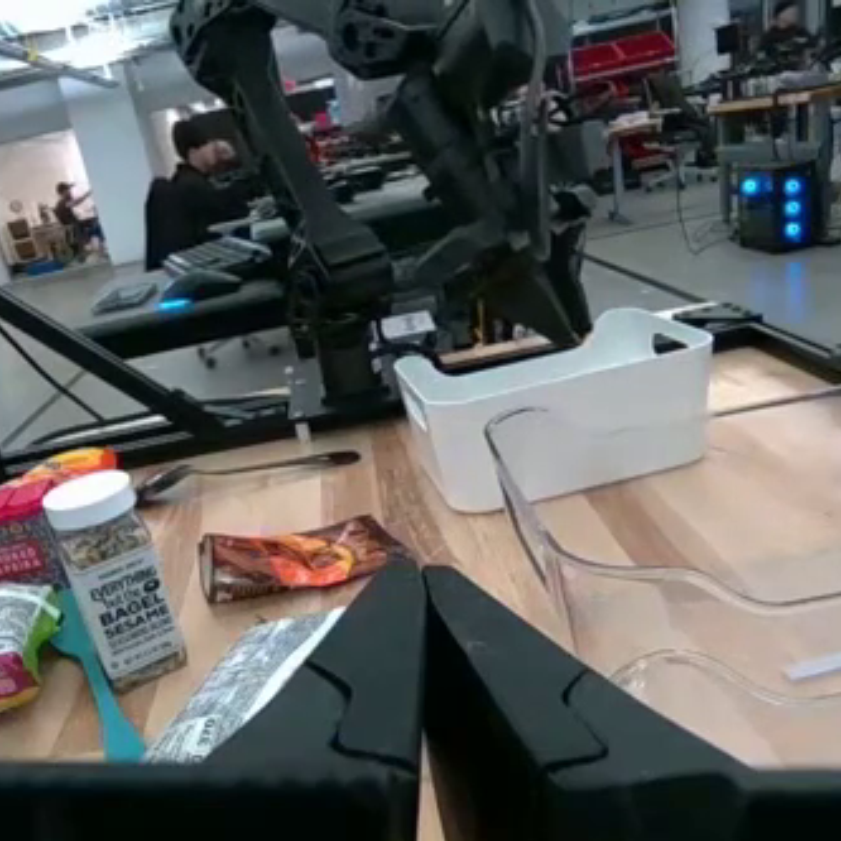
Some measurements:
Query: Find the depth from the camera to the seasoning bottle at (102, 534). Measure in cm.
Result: about 40.8 centimetres
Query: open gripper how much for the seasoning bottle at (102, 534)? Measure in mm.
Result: about 45 millimetres
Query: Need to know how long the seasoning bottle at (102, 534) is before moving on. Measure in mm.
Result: about 113 millimetres
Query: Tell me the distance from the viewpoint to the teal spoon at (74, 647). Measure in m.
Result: about 0.472 metres
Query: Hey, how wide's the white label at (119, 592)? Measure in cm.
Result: about 4.2 centimetres
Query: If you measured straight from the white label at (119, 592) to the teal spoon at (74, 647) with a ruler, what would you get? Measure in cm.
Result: about 7.6 centimetres
